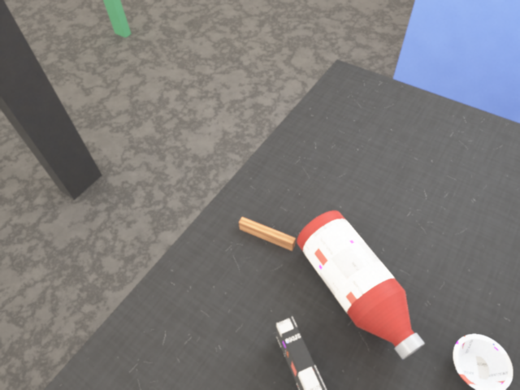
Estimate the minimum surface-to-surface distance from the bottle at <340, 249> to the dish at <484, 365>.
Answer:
approximately 35 millimetres
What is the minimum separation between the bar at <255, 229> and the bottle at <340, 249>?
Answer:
approximately 8 millimetres
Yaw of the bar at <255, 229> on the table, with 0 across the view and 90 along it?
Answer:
approximately 26°
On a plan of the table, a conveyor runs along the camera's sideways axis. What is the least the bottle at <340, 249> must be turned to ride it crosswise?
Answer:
approximately 27°
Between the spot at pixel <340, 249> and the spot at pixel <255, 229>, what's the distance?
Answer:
approximately 130 millimetres
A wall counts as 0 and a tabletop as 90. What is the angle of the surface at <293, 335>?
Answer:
approximately 90°
